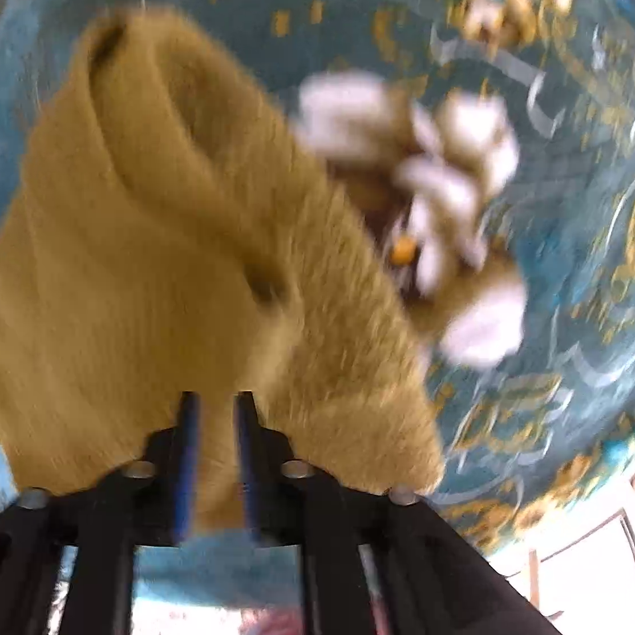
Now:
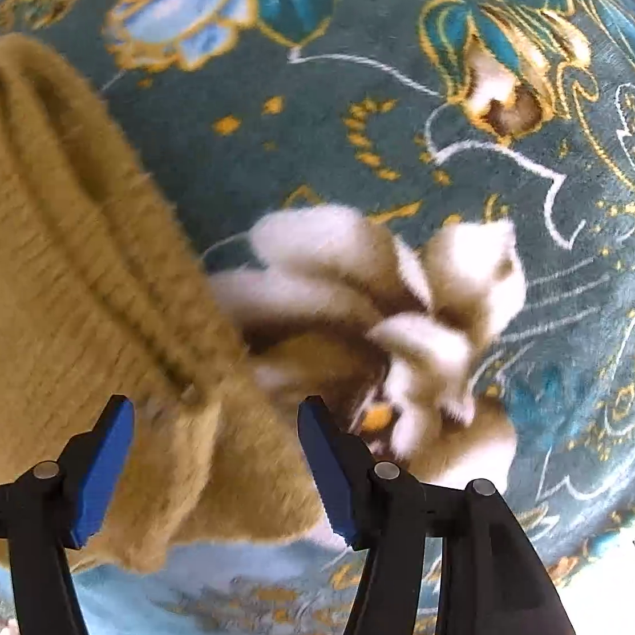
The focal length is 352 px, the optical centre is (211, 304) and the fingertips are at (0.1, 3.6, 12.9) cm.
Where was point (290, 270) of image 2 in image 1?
[330, 119]
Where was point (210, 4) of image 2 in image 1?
out of view
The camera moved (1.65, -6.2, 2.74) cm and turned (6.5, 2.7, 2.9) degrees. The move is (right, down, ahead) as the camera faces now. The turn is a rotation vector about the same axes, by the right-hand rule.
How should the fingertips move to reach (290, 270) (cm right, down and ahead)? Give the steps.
Match in image 1: (330, 119)
Lens distortion: too large to triangulate
Depth by eye ≈ 14.2 cm
Right of the camera = (x − centre x) × depth ÷ focal length = (290 − 211) × 14.2 ÷ 352 = 3.2 cm
Down from the camera = (y − centre y) × depth ÷ focal length = (270 − 304) × 14.2 ÷ 352 = -1.4 cm
Offset = (right, down, depth) − fingertips = (3.2, -1.4, 14.2) − (0.1, 3.6, 12.9) = (3.1, -5.0, 1.3) cm
Is that point where the fingertips would close? no
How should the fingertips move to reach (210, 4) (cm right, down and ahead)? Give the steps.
Match in image 1: out of view, so can't triangulate
Depth by eye ≈ 12.9 cm
Right of the camera ≈ 0.0 cm
Down from the camera ≈ -15.1 cm
Offset = (right, down, depth) − fingertips = (0.0, -15.1, 12.9) − (0.1, 3.6, 12.9) = (-0.1, -18.7, 0.0) cm
Is that point where the fingertips would close? no
